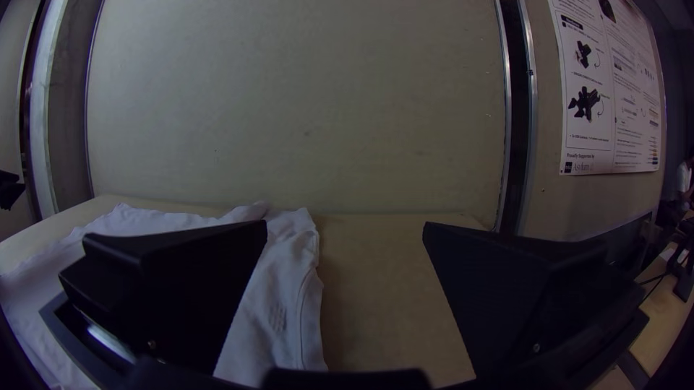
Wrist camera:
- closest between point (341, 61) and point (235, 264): point (235, 264)
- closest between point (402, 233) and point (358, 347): point (358, 347)
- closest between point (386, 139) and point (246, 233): point (246, 233)
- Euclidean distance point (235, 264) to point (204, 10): 74.1 cm
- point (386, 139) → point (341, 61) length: 20.5 cm
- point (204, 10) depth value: 51.9 cm
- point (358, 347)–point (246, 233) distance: 19.5 cm
